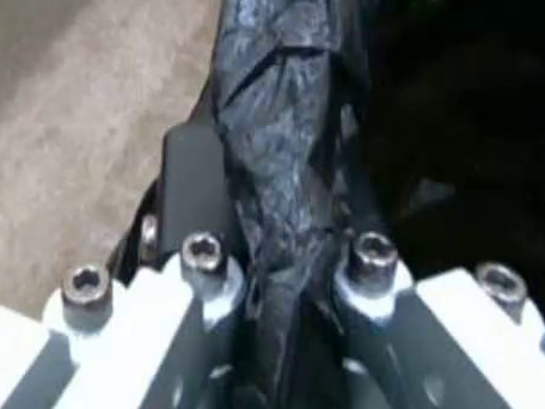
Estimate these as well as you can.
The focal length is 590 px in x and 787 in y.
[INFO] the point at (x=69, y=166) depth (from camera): 608 mm
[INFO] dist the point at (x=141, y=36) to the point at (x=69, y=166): 214 mm
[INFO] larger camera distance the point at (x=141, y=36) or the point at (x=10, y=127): the point at (x=141, y=36)
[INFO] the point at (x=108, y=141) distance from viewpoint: 641 mm
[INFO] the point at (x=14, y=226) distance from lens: 551 mm
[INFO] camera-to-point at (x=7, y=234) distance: 544 mm
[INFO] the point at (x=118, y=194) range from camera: 603 mm
